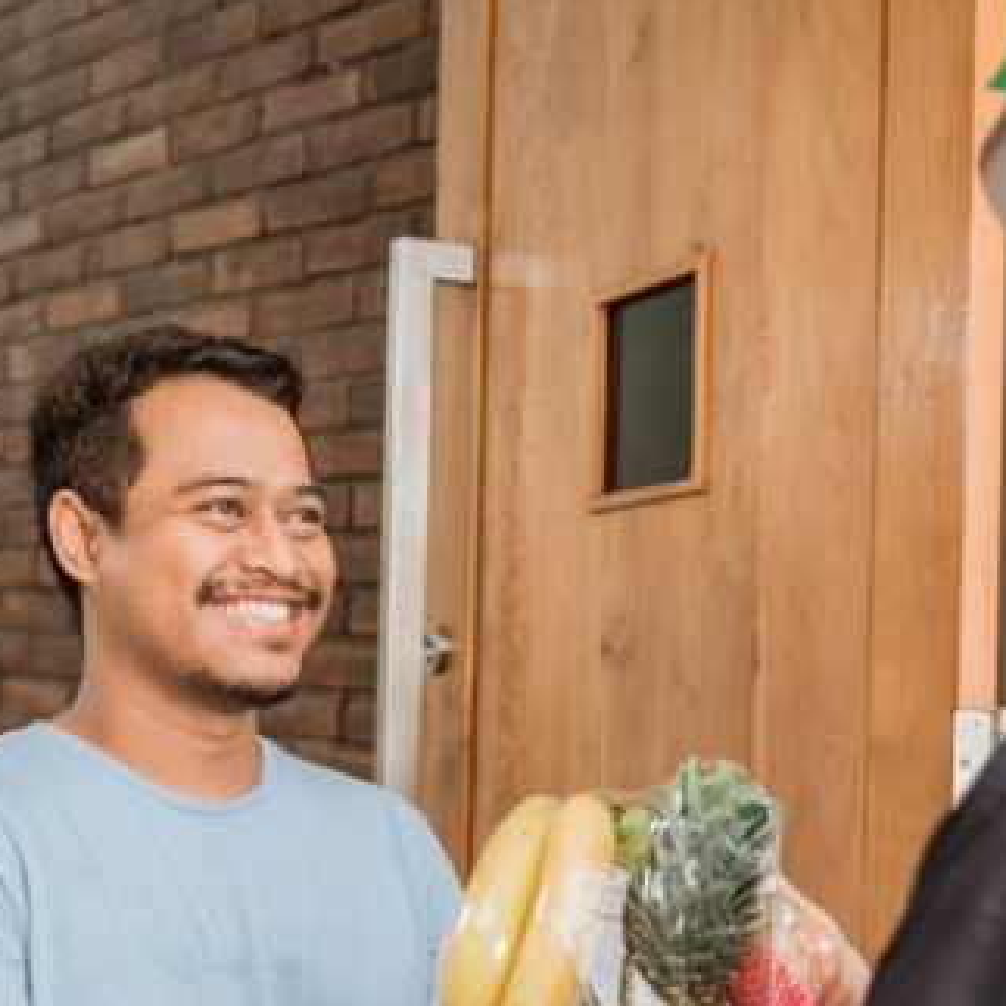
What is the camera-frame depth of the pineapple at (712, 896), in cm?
127.6
